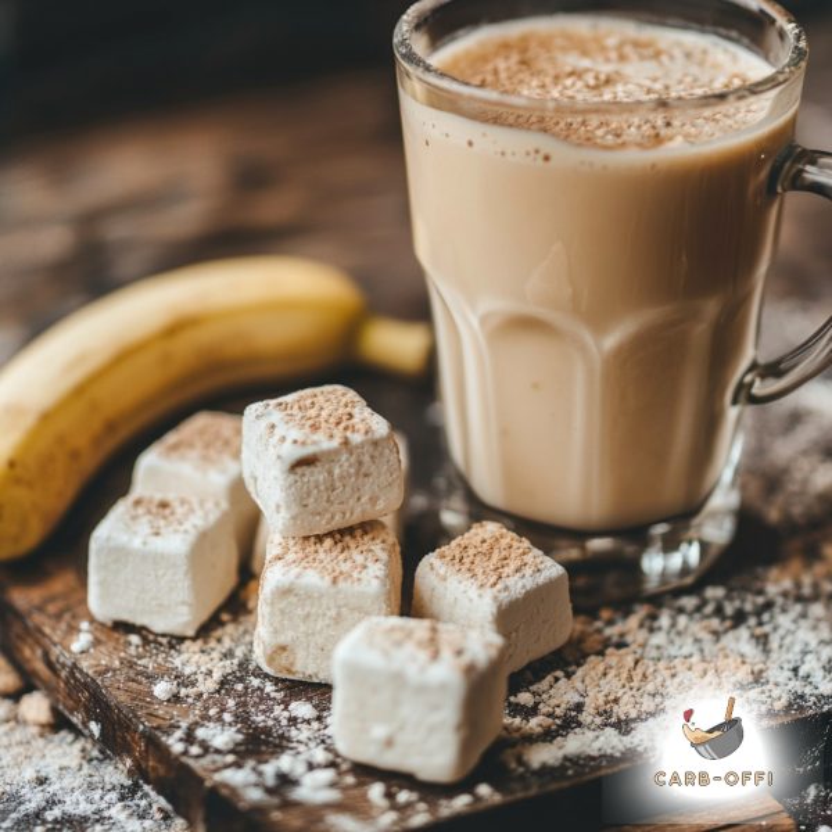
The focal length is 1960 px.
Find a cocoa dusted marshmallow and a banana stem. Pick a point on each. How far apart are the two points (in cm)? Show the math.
Cocoa dusted marshmallow: pixel (418, 696), depth ≈ 34.6 cm
Banana stem: pixel (394, 345), depth ≈ 49.5 cm
Offset across the image ≈ 6.7 cm
Depth offset = 49.5 - 34.6 = 14.9 cm
Straight-line distance = sqrt(offset across the image^2 + depth offset^2) = sqrt(6.7^2 + 14.9^2) = 16.3 cm
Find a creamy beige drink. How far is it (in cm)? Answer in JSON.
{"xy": [594, 265], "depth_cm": 37.9}
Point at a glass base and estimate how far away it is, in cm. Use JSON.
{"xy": [614, 549], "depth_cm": 41.9}
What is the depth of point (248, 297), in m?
0.490
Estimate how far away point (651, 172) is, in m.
0.367
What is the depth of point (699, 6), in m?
0.411
